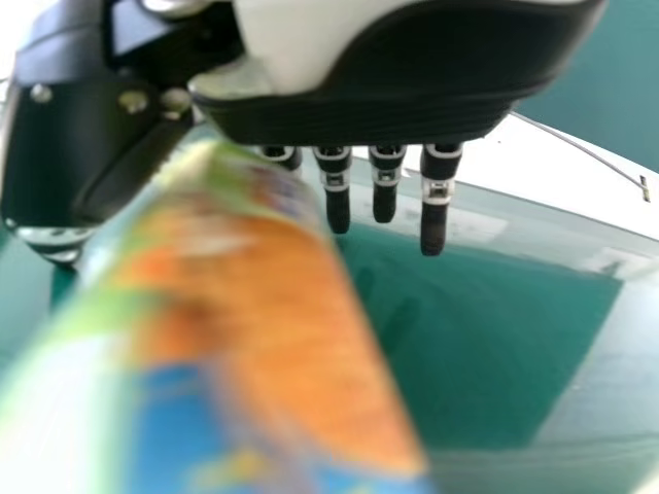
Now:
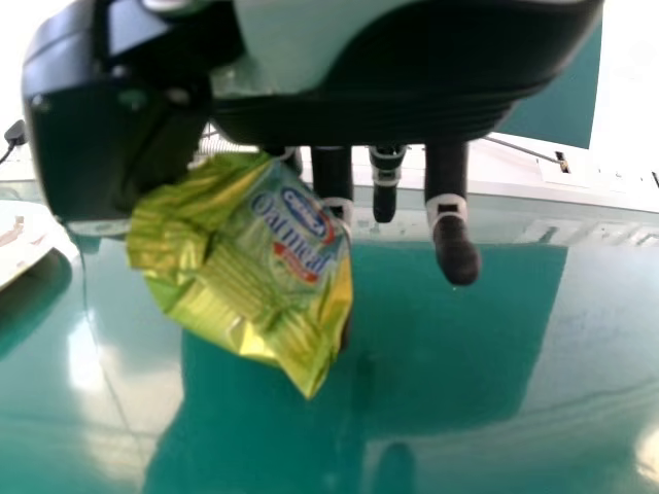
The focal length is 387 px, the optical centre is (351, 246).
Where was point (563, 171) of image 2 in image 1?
[644, 199]
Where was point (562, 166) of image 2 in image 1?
[644, 193]
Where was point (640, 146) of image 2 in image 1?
out of view
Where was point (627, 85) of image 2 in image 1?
out of view
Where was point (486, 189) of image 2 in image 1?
[561, 203]
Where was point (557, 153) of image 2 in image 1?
[641, 177]
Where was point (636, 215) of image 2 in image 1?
out of view
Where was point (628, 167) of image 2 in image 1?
out of view
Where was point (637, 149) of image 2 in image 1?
out of view
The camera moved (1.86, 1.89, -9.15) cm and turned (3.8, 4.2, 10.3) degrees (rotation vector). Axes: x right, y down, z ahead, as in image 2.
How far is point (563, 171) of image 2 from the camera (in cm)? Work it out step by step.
Match in image 1: (644, 199)
Lens distortion: too large to triangulate
Estimated depth ≈ 62.4 cm
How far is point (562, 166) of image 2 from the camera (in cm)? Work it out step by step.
Match in image 1: (644, 193)
Lens distortion: too large to triangulate
Estimated depth ≈ 62.7 cm
